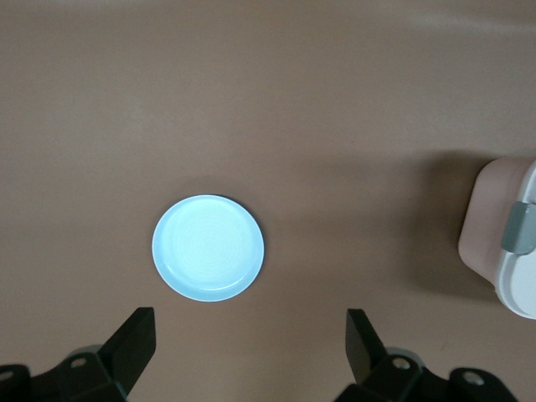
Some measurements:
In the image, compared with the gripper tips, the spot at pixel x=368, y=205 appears higher.
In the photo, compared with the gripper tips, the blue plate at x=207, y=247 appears higher.
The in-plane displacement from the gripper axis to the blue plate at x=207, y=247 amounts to 0.10 m left and 0.05 m down.
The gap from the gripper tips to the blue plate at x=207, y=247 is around 0.40 m.
